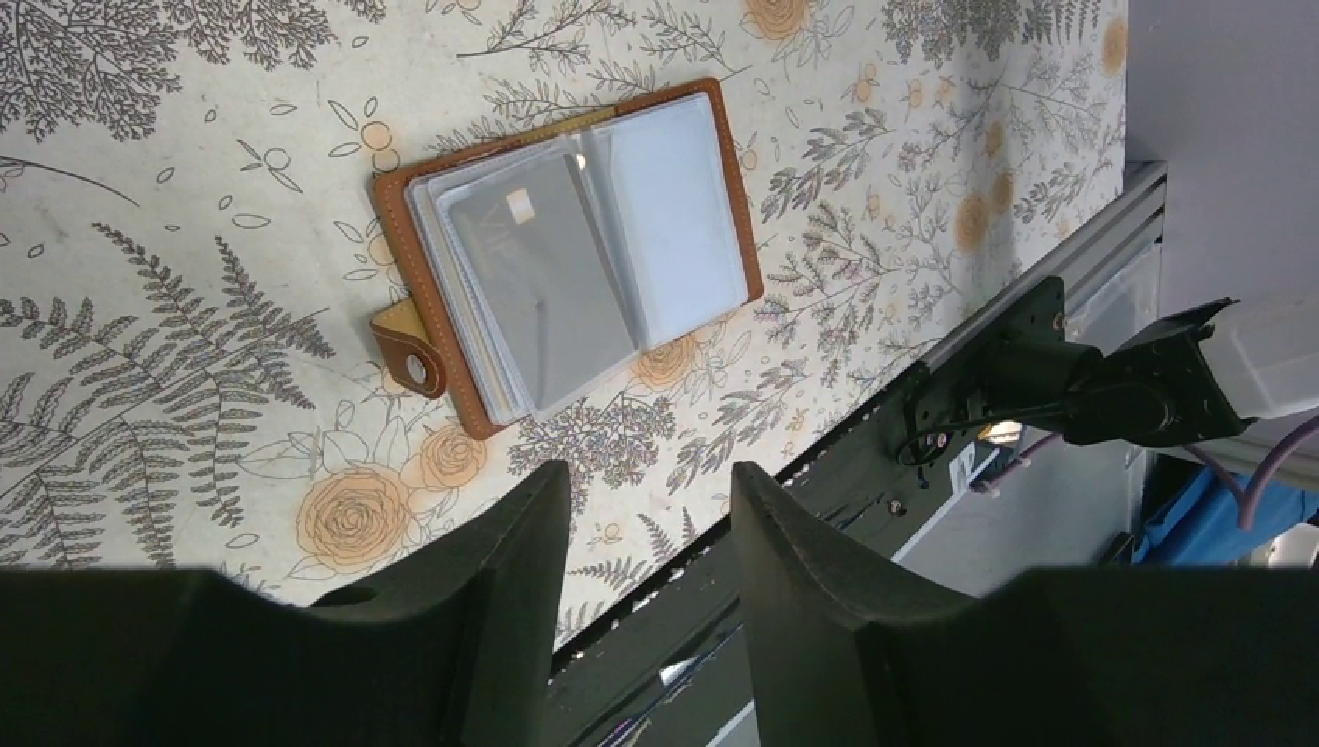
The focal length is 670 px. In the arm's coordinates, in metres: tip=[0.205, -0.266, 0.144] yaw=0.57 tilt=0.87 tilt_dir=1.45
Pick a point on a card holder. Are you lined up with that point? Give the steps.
Card holder: at (643, 249)
Going straight down, the gripper lands at: (449, 366)
Offset right in the picture ~ 0.081 m
Offset up in the picture ~ 0.039 m
Picture right, in the arm's axes = (cos(yaw), sin(yaw)) = (cos(0.57), sin(0.57)) = (0.842, 0.540)
Picture up, in the arm's axes = (-sin(yaw), cos(yaw)) = (-0.540, 0.842)
Move = offset right * picture right + offset up * picture up = 0.081 * (0.842, 0.540) + 0.039 * (-0.540, 0.842) = (0.047, 0.077) m
New position = tip + move = (0.205, -0.266) + (0.047, 0.077) = (0.252, -0.189) m
Distance to move = sqrt(0.047**2 + 0.077**2) = 0.090 m
Lined up (within 0.02 m)? 0.090 >= 0.02, so no
